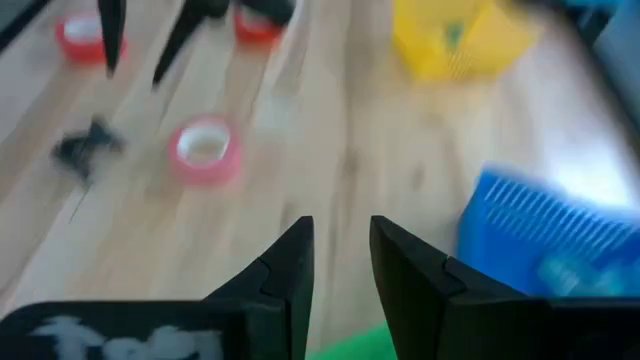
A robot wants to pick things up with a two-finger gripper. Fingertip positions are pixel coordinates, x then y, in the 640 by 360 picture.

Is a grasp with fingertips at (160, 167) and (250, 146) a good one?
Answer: Yes

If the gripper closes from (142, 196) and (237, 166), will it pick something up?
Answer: No

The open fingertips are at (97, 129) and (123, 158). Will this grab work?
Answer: Yes

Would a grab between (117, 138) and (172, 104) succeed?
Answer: No

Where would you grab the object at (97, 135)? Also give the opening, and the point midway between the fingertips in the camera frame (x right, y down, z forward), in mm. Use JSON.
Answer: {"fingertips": [[40, 160], [135, 140]], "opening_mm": 75, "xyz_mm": [-200, -25, 284]}

